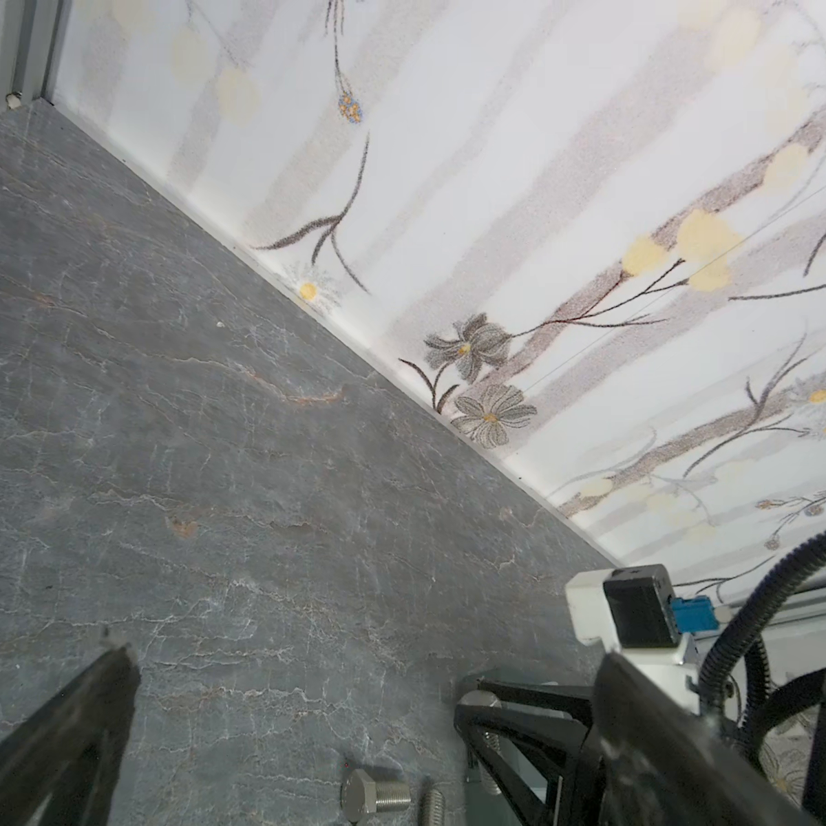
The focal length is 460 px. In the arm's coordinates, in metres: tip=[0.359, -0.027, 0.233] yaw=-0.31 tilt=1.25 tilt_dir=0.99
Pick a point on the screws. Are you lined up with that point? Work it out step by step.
Screws: pixel (376, 793)
Spot straight below the gripper: (74, 750)
Error right in the image ≈ 0.190 m
Error up in the image ≈ -0.013 m
Image right, in the arm's axes = (cos(yaw), sin(yaw)) = (cos(-0.31), sin(-0.31)) = (0.952, -0.305)
Image up, in the arm's axes = (-sin(yaw), cos(yaw)) = (0.305, 0.952)
Move = error right · image right + error up · image up = 0.190 · (0.952, -0.305) + (-0.013) · (0.305, 0.952) = (0.177, -0.070) m
New position = tip + move = (0.359, -0.027) + (0.177, -0.070) = (0.536, -0.097) m
Length of the move = √(0.177² + (-0.070)²) = 0.190 m
Lined up (within 0.02 m)? 0.190 ≥ 0.02, so no
